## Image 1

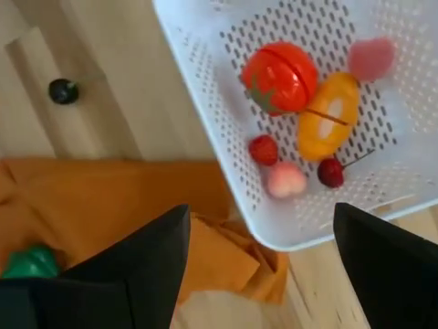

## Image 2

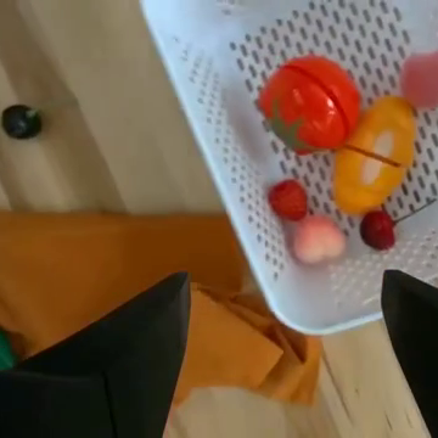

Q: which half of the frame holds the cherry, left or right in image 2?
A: right
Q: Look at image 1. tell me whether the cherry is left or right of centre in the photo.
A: right
